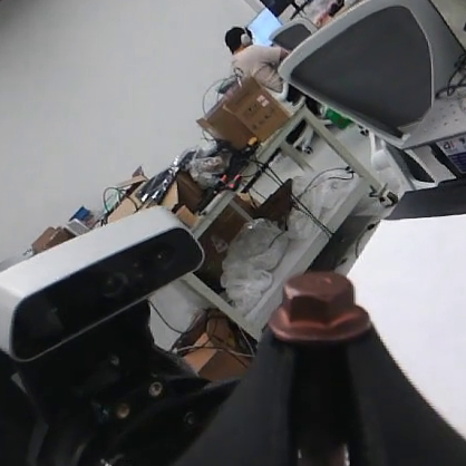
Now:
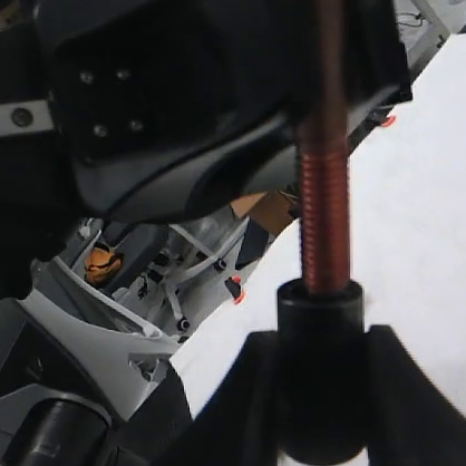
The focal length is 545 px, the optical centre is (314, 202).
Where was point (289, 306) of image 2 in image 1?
moved
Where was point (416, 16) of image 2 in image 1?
[345, 169]
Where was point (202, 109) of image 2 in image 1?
moved
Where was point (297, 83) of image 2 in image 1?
moved
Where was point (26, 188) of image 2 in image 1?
moved
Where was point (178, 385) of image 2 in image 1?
out of view
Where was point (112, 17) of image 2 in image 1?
moved
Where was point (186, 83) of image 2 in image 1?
moved
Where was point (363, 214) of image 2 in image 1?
hidden
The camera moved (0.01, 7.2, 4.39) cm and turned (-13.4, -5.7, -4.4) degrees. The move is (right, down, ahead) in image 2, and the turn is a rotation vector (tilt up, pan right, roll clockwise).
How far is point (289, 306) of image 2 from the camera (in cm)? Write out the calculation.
In image 1: it moved, so can't triangulate
Estimated depth ≈ 10.5 cm
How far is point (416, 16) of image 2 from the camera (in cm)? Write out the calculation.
In image 1: (345, 169)
Lens distortion: small
Without the rotation = (345, 169) rotated by (13.4, 5.7, 4.4) degrees = (410, 41)
Shift in y = 41 - 16 = 25 px
Pixels from centre = 41 - 202 = -161 px
Depth = (focal length * move down - pixels from centre * move ahead) / shift = (545 * 7.2 - (-161) * 4.39) / 25 = (3924 - (-706.79)) / 25 = 4630.79 / 25 = 185.2 cm
